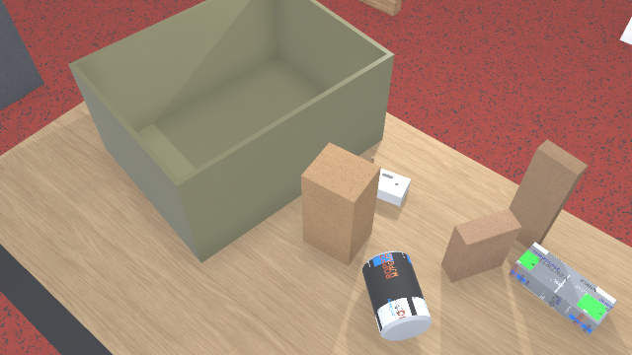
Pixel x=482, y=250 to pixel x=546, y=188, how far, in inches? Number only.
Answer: 5.0
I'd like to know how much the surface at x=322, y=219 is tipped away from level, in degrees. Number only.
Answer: 90
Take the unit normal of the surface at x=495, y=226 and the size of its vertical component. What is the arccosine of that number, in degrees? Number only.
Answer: 0
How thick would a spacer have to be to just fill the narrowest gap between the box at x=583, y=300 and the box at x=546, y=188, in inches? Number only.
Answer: 0.3
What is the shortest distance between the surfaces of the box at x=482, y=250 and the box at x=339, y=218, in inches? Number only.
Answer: 4.8
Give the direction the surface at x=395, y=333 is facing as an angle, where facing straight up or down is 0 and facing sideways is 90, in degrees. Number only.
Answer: 90
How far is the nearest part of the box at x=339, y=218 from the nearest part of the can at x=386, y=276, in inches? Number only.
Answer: 1.2
